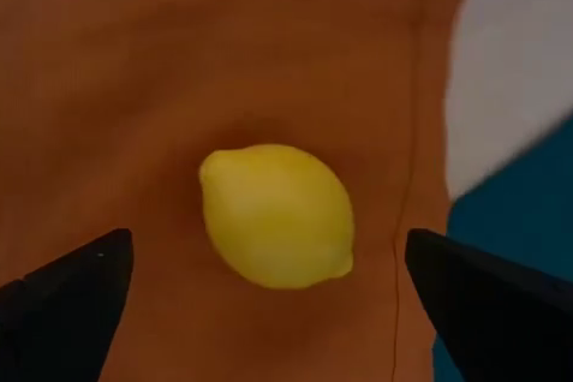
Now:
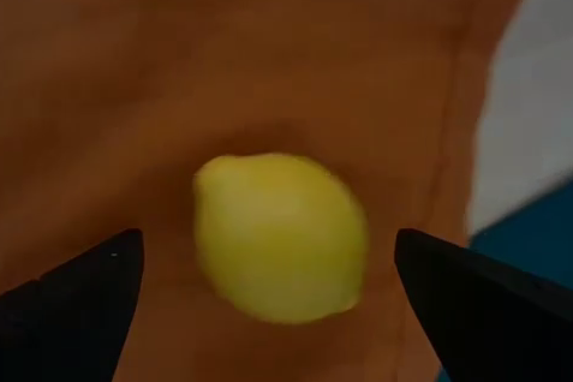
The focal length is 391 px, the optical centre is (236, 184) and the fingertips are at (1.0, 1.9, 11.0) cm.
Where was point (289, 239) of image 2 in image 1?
[282, 217]
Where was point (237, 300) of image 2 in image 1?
[244, 275]
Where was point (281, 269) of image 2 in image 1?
[278, 244]
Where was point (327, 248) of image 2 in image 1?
[316, 223]
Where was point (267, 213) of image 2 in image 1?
[261, 196]
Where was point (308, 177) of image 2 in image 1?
[293, 164]
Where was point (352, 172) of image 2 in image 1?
[336, 154]
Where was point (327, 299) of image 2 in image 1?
[321, 267]
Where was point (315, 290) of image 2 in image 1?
[309, 257]
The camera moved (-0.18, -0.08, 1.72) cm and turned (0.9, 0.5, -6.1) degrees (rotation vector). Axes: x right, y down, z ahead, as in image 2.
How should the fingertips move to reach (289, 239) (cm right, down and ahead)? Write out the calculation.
Same point in image 1: (282, 217)
Lens distortion: small
Corrected for the turn = (282, 217) rotated by (-0.9, -0.5, 6.1) degrees = (275, 228)
Parallax in x = 275 - 289 = -14 px
Pixels from centre = 275 - 236 = 39 px
Depth = (focal length * move right - pixels from centre * move ahead) / parallax = (391 * (-0.18) - 39 * 1.72) / (-14) = (-70.38 - 67.08) / (-14) = -137.46 / (-14) = 9.8 cm
Right of the camera = (x - centre x) * depth / focal length = (289 - 236) * 9.8 / 391 = 1.3 cm
Down from the camera = (y - centre y) * depth / focal length = (239 - 184) * 9.8 / 391 = 1.4 cm
Offset = (right, down, depth) - fingertips = (1.3, 1.4, 9.8) - (1.0, 1.9, 11.0) = (0.3, -0.5, -1.2) cm
Between the fingers? yes
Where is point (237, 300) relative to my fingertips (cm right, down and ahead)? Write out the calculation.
Same point in image 1: (244, 275)
Lens distortion: small
Corrected for the turn = (244, 275) rotated by (-0.9, -0.5, 6.1) degrees = (231, 282)
Parallax in y = 282 - 300 = -18 px
Pixels from centre = 282 - 184 = 98 px
Depth = (focal length * move down - pixels from centre * move ahead) / parallax = (391 * (-0.08) - 98 * 1.72) / (-18) = (-31.28 - 168.56) / (-18) = -199.84 / (-18) = 11.1 cm
Right of the camera = (x - centre x) * depth / focal length = (237 - 236) * 11.1 / 391 = 0.0 cm
Down from the camera = (y - centre y) * depth / focal length = (300 - 184) * 11.1 / 391 = 3.3 cm
Offset = (right, down, depth) - fingertips = (0.0, 3.3, 11.1) - (1.0, 1.9, 11.0) = (-1.0, 1.4, 0.1) cm
Between the fingers? maybe
